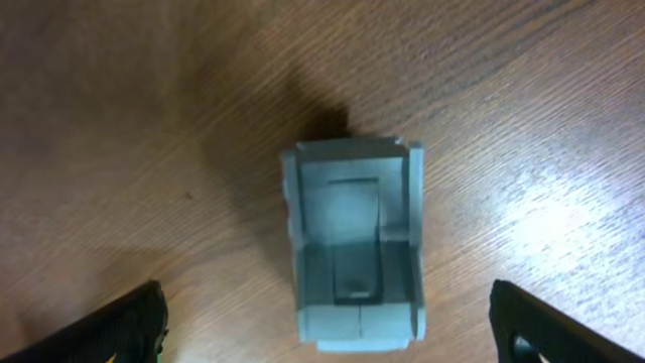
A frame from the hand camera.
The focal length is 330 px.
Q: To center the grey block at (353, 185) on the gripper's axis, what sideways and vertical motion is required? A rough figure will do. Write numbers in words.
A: right zero inches / up one inch
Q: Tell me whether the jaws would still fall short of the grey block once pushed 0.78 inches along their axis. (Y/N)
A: Y
